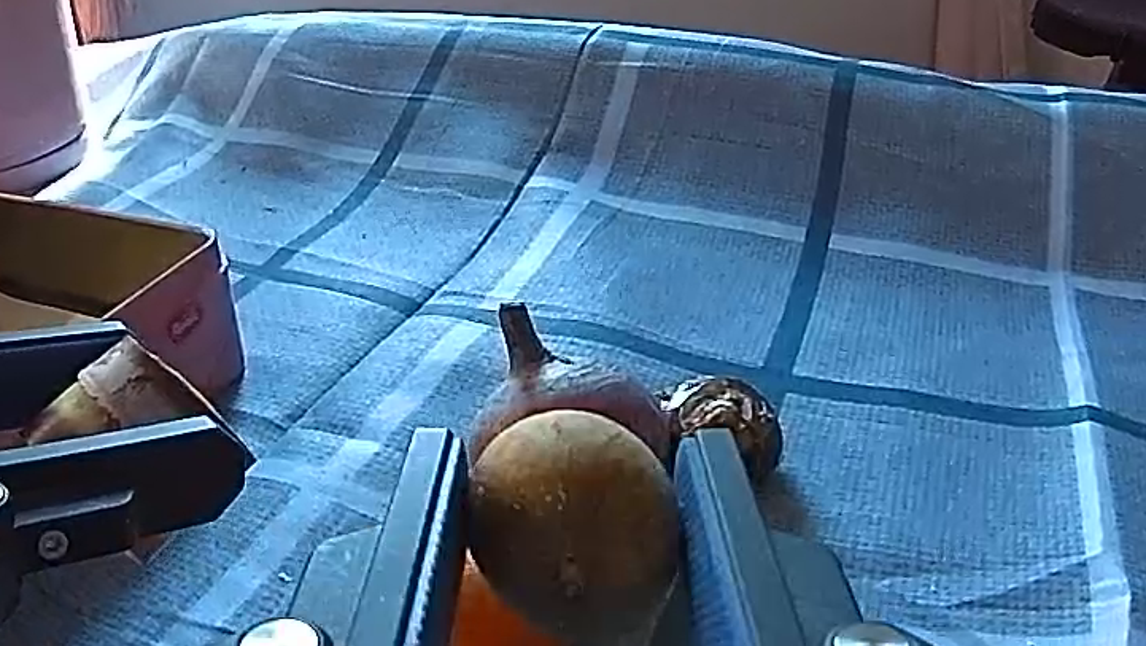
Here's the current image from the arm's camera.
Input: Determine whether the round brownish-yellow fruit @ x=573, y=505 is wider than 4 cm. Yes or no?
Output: no
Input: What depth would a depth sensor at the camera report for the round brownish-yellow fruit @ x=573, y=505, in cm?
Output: 11
